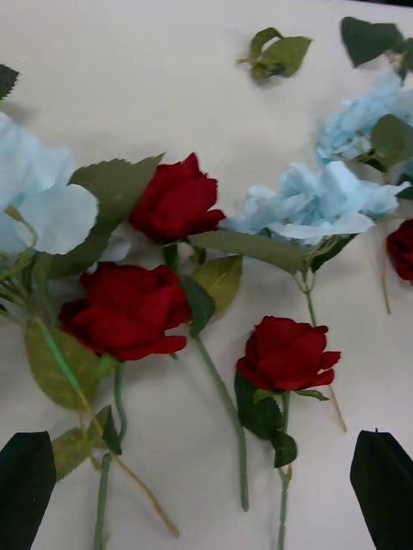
please estimate depth for point (149,490)
I need it in centimeters. Approximately 26.2 cm
Please identify which of point (74,405) and point (249,324) is nearest the camera. Point (74,405)
In this picture, how far from the camera is point (303,151), in centimeters? Approximately 42.2 cm
From this vantage point, how far off is point (245,122), in centimeters? Approximately 38.2 cm
